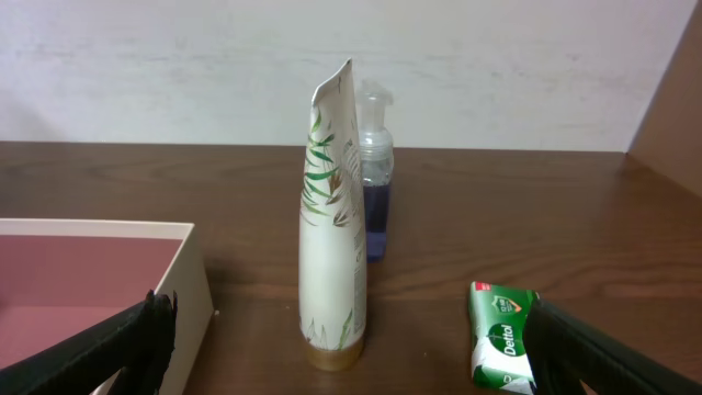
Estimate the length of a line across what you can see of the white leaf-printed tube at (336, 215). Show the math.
Actual size ~ 3.8 cm
Endpoints: (301, 215), (363, 215)
Apparent size = 363 - 301 = 62 px
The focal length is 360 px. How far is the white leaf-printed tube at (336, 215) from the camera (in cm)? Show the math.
Depth = focal length * actual size / apparent size = 360 * 3.8 / 62 = 22.1 cm
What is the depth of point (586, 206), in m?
0.478
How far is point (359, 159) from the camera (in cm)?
20.4
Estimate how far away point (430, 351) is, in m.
0.280
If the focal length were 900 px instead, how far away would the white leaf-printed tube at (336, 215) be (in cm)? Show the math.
Depth = focal length * actual size / apparent size = 900 * 3.8 / 62 = 55.2 cm
